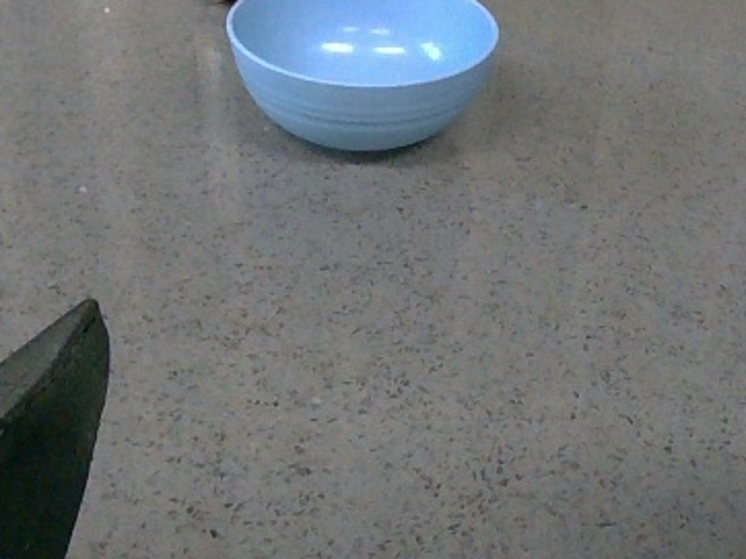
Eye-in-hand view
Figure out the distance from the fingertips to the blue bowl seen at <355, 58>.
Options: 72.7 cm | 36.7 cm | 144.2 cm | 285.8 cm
36.7 cm
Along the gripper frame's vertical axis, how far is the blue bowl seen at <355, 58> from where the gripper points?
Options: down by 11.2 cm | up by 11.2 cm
down by 11.2 cm
